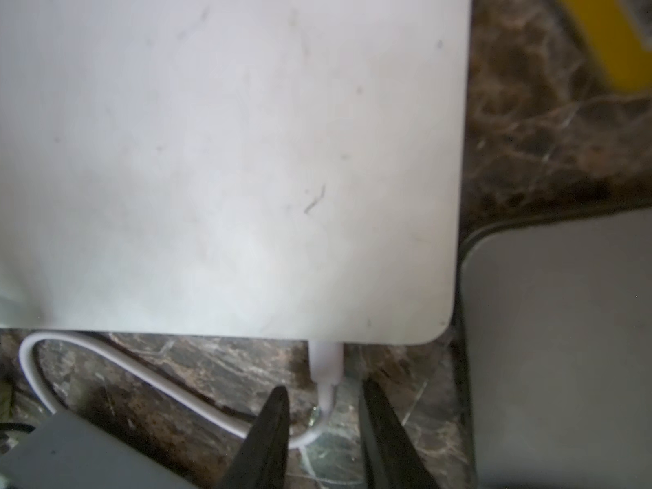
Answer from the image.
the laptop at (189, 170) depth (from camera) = 0.067 m
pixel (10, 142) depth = 0.074 m
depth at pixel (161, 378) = 0.116 m
